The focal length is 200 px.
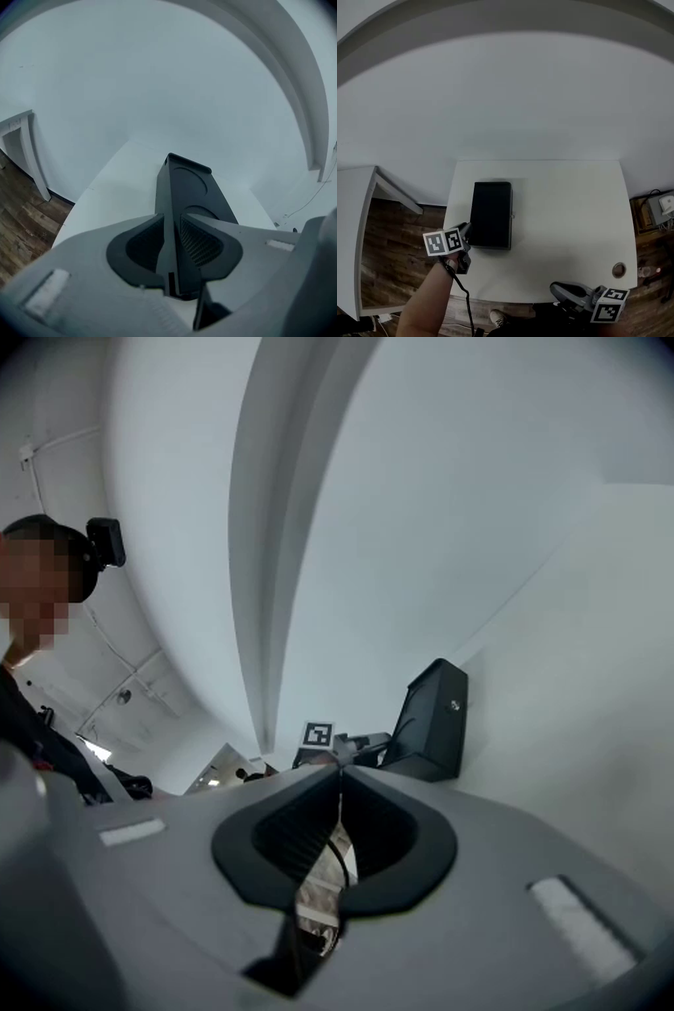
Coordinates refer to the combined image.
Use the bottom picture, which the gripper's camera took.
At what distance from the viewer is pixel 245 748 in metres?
3.26

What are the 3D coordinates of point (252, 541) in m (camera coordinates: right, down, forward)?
(-0.251, -0.388, 0.493)

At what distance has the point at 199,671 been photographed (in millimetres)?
1522

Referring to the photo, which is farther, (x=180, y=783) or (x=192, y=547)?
(x=180, y=783)

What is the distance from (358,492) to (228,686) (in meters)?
1.34

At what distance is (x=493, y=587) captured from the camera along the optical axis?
0.36 meters

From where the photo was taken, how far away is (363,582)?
51.4cm

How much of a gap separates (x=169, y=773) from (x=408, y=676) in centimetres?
415.9

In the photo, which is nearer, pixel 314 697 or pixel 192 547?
pixel 192 547

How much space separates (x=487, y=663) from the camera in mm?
341

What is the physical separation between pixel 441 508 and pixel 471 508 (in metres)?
0.06

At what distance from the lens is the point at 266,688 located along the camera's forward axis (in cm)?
136.0

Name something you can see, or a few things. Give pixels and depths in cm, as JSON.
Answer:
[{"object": "knob", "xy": [453, 705], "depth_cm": 32.2}]

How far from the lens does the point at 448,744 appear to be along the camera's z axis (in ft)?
0.91

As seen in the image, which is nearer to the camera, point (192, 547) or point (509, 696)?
point (509, 696)

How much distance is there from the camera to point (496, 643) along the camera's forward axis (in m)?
0.34

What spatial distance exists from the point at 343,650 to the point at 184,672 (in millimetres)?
2321

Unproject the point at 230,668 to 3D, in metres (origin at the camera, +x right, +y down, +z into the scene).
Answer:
(-0.585, -0.031, 1.022)
